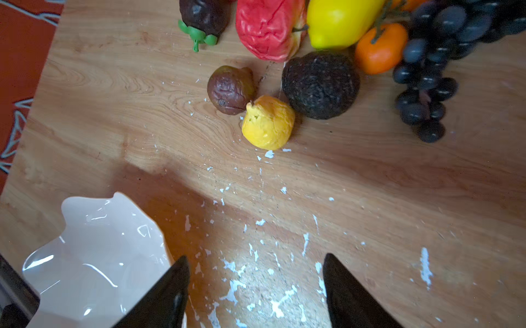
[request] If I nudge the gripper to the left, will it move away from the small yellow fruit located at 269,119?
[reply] yes
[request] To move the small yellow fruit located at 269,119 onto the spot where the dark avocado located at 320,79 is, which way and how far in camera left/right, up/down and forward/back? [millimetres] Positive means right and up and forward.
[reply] +42, +28, -17
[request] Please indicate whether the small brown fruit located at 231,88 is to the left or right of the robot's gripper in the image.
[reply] left
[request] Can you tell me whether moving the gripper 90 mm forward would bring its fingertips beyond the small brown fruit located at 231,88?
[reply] no
